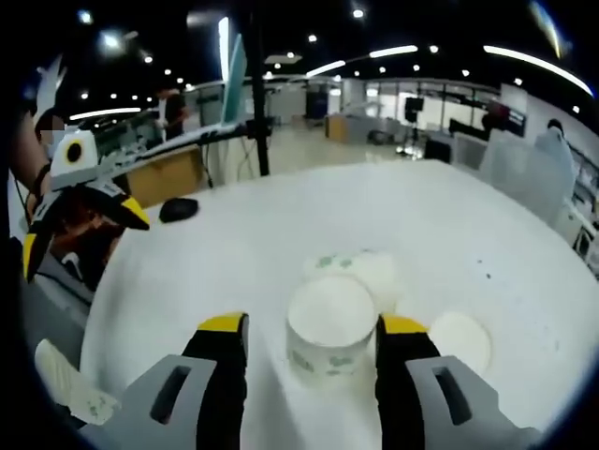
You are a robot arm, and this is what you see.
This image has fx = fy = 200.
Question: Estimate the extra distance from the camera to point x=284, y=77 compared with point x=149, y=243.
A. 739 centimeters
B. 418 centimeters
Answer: B. 418 centimeters

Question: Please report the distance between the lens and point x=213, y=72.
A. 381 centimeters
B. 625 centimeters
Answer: A. 381 centimeters

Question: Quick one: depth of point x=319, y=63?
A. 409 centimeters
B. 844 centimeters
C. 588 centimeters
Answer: A. 409 centimeters

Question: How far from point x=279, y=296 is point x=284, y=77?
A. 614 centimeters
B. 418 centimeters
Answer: A. 614 centimeters

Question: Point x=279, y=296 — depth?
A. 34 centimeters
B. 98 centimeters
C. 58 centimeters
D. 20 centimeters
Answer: D. 20 centimeters

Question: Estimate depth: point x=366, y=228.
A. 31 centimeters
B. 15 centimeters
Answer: A. 31 centimeters

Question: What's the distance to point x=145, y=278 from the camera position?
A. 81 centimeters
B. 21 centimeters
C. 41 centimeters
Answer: B. 21 centimeters

